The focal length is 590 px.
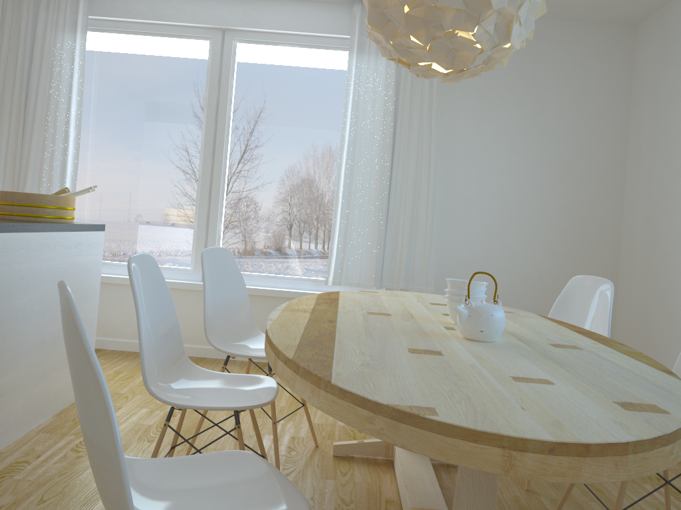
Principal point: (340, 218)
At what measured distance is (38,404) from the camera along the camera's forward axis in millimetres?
2737

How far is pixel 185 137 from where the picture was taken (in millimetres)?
4467

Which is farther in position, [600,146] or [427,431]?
[600,146]

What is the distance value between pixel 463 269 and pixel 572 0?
6.59 feet

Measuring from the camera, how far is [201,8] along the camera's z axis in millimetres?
4389

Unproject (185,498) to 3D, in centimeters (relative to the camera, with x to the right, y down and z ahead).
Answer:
(-33, 59, 124)

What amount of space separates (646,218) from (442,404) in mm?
3466

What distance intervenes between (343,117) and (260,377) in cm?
260

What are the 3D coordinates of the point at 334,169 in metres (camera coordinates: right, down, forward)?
(-0.04, -0.37, 4.45)

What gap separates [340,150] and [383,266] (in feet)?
2.99

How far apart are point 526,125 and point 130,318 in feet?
10.7

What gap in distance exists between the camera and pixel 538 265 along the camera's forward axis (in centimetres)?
433

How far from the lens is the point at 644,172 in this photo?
4077 millimetres

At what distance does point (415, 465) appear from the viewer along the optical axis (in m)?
2.39

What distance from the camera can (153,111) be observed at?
4.47 meters

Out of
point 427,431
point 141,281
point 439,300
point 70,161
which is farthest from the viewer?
point 70,161

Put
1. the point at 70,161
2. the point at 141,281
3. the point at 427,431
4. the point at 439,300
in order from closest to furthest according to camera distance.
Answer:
1. the point at 427,431
2. the point at 141,281
3. the point at 439,300
4. the point at 70,161

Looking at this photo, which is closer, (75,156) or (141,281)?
(141,281)

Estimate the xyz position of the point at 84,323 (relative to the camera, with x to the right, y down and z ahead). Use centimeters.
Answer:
(-138, 57, 317)

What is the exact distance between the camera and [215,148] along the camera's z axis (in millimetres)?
4486

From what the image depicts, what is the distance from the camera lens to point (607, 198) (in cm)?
434

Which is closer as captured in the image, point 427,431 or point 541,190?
point 427,431

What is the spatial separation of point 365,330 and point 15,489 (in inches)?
56.4
